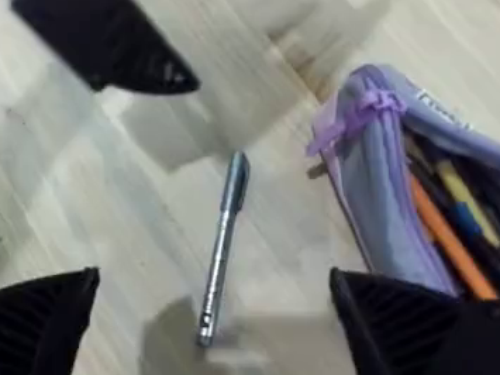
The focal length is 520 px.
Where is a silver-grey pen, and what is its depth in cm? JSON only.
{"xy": [238, 171], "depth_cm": 37.8}
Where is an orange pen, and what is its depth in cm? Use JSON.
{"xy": [458, 254], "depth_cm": 31.9}
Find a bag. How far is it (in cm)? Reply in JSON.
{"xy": [379, 106], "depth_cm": 28.4}
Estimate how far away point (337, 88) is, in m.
0.39
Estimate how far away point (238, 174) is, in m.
0.38
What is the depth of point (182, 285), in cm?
38.3
